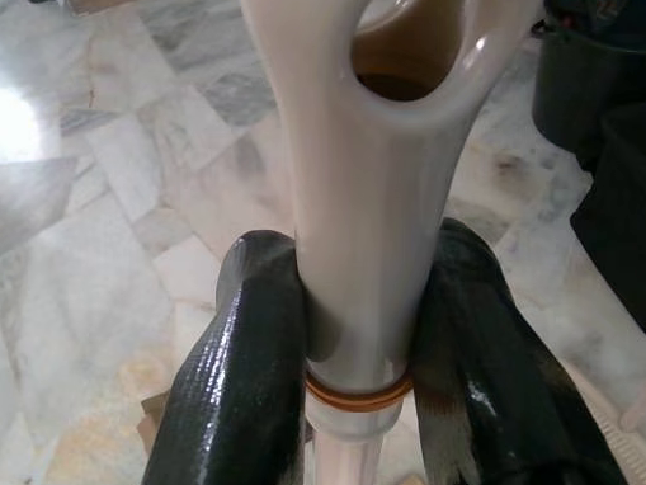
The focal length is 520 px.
<question>What's the depth to the spot at (133, 170)?
A) 82 cm B) 57 cm C) 118 cm</question>
<answer>C) 118 cm</answer>
<question>As seen in the photo, which lies farther from the camera: the spot at (456, 150) or the spot at (589, 362)?
A) the spot at (456, 150) B) the spot at (589, 362)</question>
<answer>B) the spot at (589, 362)</answer>
<question>The spot at (406, 362) and the spot at (128, 182): which one is nearer to the camera?
A) the spot at (406, 362) B) the spot at (128, 182)</question>
<answer>A) the spot at (406, 362)</answer>
<question>What's the depth to the spot at (28, 297)?
A) 102 cm B) 72 cm</question>
<answer>A) 102 cm</answer>
<question>For this image, determine the depth of the spot at (547, 264).
A) 53 cm B) 18 cm C) 91 cm D) 31 cm</question>
<answer>C) 91 cm</answer>
<question>Distance between the spot at (28, 297) and the spot at (547, 264) please
A) 257 cm B) 160 cm C) 99 cm</question>
<answer>C) 99 cm</answer>
